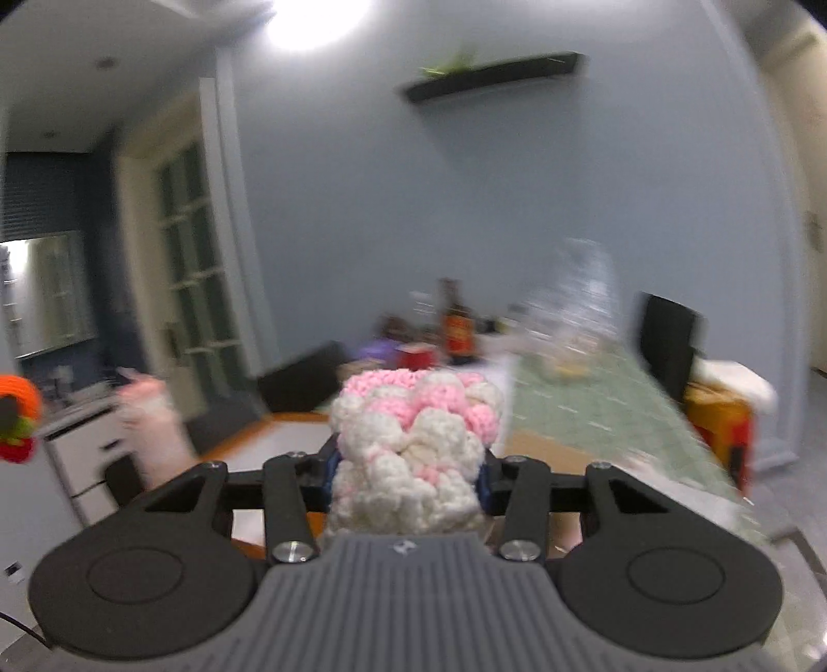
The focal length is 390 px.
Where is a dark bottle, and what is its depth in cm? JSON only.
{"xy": [458, 320], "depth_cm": 106.4}
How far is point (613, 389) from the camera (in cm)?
66.5
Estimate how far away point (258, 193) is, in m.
1.348
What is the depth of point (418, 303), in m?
1.180
